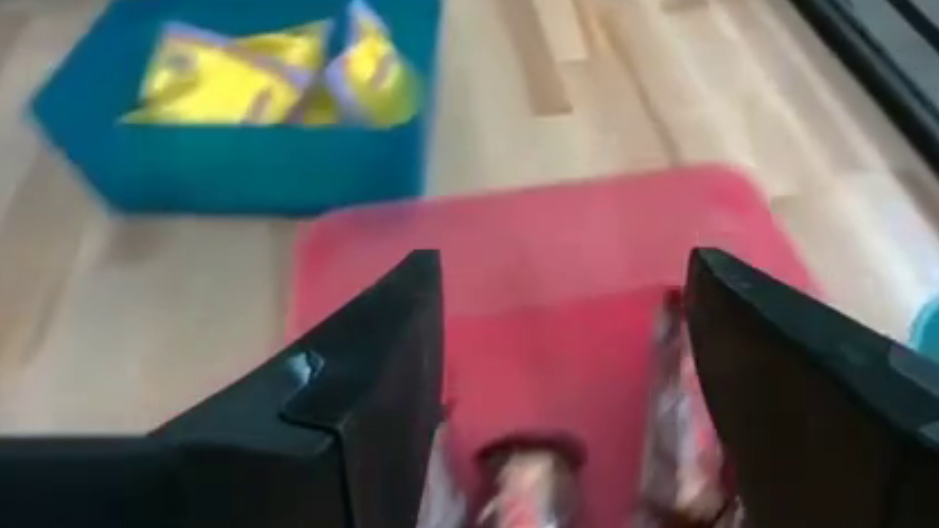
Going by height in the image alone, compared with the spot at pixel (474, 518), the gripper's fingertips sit higher.
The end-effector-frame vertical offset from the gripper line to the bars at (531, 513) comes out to 14 cm down.
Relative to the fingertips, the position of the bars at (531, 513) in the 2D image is lower.
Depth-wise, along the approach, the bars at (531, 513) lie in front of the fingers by 9 cm.
